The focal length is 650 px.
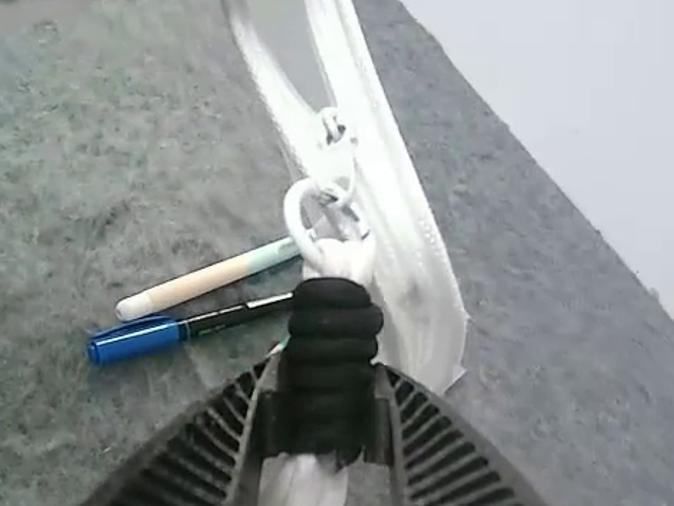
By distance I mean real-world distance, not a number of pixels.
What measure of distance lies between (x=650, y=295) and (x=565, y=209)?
97mm

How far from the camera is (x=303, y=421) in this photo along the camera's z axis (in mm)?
124

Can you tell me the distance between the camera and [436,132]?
517mm

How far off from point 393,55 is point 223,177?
0.772ft

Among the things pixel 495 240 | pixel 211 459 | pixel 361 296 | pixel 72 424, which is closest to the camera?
pixel 211 459

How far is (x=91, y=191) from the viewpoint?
0.35 m

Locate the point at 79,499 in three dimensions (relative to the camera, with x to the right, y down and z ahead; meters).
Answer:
(-0.102, 0.098, 0.266)

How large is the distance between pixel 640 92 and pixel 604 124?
3.7cm

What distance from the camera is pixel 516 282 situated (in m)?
0.45

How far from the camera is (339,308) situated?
12.9cm

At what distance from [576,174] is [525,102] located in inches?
3.00

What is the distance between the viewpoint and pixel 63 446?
0.27 m

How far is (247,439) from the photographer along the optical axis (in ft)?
0.34

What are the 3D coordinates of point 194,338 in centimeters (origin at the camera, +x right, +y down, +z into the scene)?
(-7.0, 4.2, 32.6)

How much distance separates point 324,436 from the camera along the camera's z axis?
0.12 meters

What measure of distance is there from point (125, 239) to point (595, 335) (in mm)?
324

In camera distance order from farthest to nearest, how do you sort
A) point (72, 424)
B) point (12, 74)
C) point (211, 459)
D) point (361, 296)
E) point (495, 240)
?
point (495, 240)
point (12, 74)
point (72, 424)
point (361, 296)
point (211, 459)

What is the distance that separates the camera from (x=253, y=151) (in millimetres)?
415

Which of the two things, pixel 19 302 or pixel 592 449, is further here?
pixel 592 449

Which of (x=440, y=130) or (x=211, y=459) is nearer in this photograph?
(x=211, y=459)

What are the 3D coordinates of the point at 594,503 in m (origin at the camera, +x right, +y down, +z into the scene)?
(0.150, 0.146, 0.371)

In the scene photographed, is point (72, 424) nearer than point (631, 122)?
Yes

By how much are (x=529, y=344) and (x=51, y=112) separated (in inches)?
12.60
